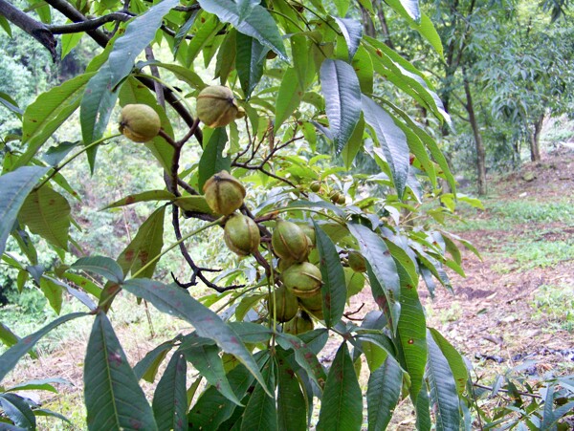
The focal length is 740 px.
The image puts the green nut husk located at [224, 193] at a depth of sixty centimetres.
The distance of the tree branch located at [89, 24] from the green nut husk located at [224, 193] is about twenty-six centimetres.
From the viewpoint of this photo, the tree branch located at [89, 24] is seventy-three centimetres away.
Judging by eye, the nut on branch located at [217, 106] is sixty centimetres from the camera.
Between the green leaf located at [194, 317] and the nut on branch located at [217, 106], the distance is eighteen centimetres.
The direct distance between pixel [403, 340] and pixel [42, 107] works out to thirty-six centimetres.
